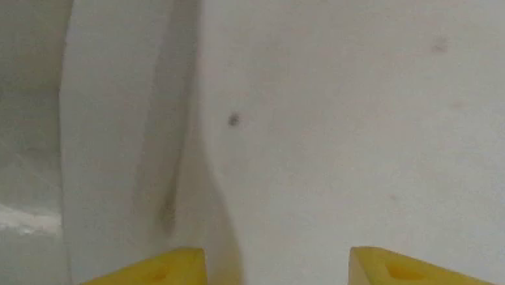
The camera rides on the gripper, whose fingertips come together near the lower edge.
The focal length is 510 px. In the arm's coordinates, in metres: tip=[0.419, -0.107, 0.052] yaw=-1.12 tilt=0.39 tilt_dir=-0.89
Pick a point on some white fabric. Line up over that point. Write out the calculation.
White fabric: at (411, 92)
Spot straight below the gripper: (224, 181)
Offset right in the picture ≈ 0.050 m
Offset up in the picture ≈ 0.016 m
Picture right, in the arm's axes = (cos(yaw), sin(yaw)) = (cos(-1.12), sin(-1.12)) = (0.436, -0.900)
Picture up, in the arm's axes = (-sin(yaw), cos(yaw)) = (0.900, 0.436)
Move = offset right * picture right + offset up * picture up = 0.050 * (0.436, -0.900) + 0.016 * (0.900, 0.436) = (0.036, -0.038) m
Target = tip + move = (0.419, -0.107) + (0.036, -0.038) = (0.455, -0.145) m
Length of the move = sqrt(0.036^2 + (-0.038)^2) = 0.052 m
Lined up to begin with (within 0.02 m)? 0.052 >= 0.02, so no
